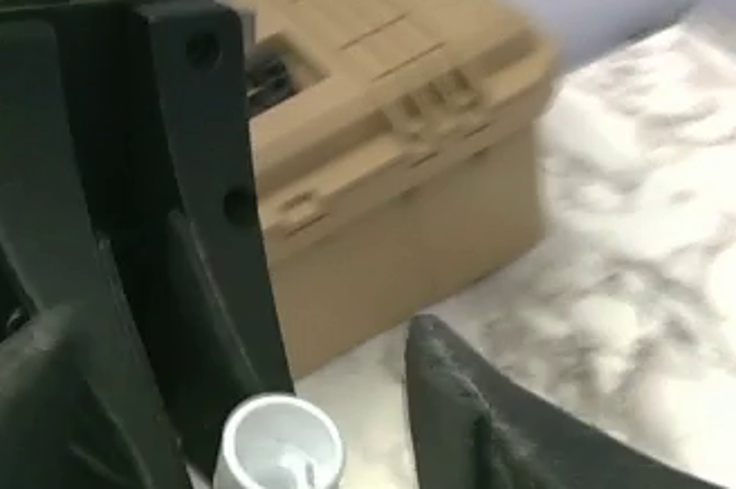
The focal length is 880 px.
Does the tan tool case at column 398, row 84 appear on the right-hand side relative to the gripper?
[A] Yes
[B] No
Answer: [A] Yes
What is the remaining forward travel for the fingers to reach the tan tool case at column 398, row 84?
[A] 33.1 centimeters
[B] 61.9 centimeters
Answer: [A] 33.1 centimeters
